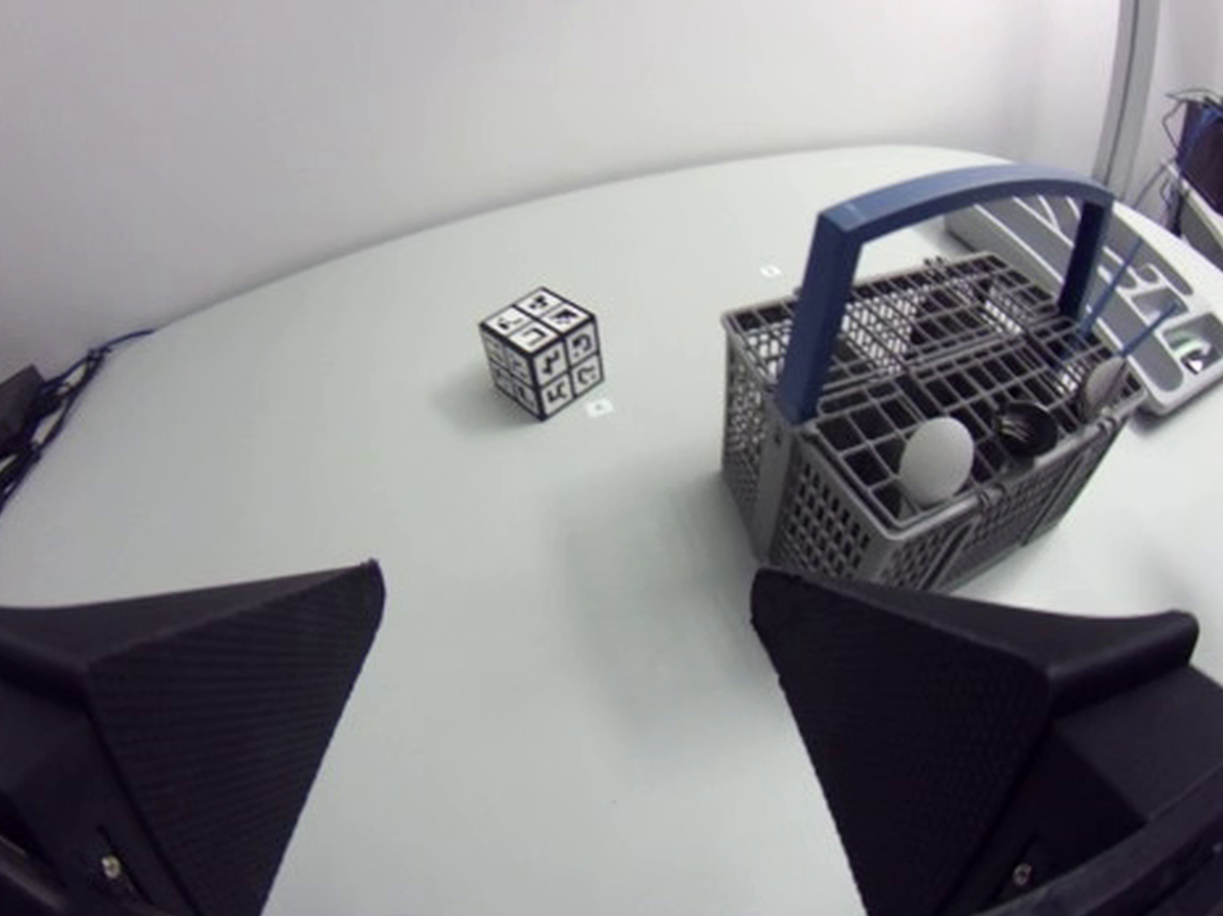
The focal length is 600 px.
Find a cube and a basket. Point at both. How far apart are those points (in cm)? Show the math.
Cube: at (548, 354), depth ~ 39.5 cm
Basket: at (824, 496), depth ~ 23.3 cm
Gap across the image ~ 14.3 cm
Depth gap = 39.5 - 23.3 = 16.2 cm
Distance = sqrt(gap across the image**2 + depth gap**2) = sqrt(14.3**2 + 16.2**2) = 21.6 cm
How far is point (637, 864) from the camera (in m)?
0.220
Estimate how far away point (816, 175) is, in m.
0.670
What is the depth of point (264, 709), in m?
0.063
